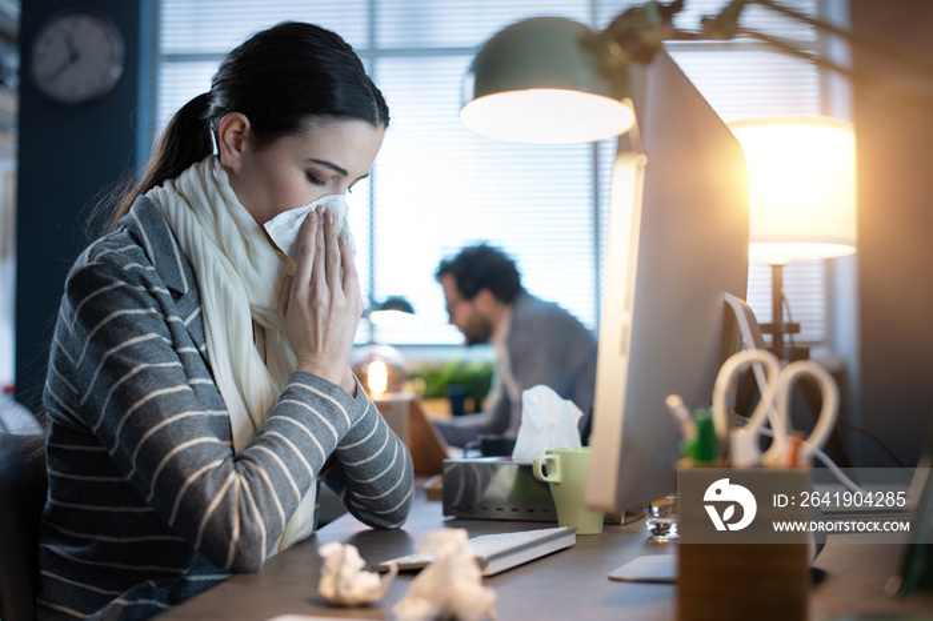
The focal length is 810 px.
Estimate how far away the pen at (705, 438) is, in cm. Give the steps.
Opposite edges: (705, 408), (706, 462)
True span across the line of sight ≈ 3.6 cm
Span in pixels = √((706 − 705)² + (462 − 408)²) = 54 px
Distance = focal length × true span / span in pixels = 810 × 3.6 / 54 = 54.0 cm
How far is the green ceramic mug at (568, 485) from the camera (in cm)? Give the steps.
Opposite edges: (559, 448), (579, 534)
True span across the line of sight ≈ 11.5 cm
Span in pixels = √((579 − 559)² + (534 − 448)²) = 88 px
Distance = focal length × true span / span in pixels = 810 × 11.5 / 88 = 105.9 cm
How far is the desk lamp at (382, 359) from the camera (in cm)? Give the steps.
Opposite edges: (387, 298), (376, 396)
True span across the line of sight ≈ 35.1 cm
Span in pixels = √((387 − 376)² + (396 − 298)²) = 99 px
Distance = focal length × true span / span in pixels = 810 × 35.1 / 99 = 287.2 cm
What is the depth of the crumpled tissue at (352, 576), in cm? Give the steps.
Opposite edges: (320, 573), (397, 573)
True span across the line of sight ≈ 6.4 cm
Span in pixels = 397 − 320 = 77 px
Distance = focal length × true span / span in pixels = 810 × 6.4 / 77 = 67.3 cm
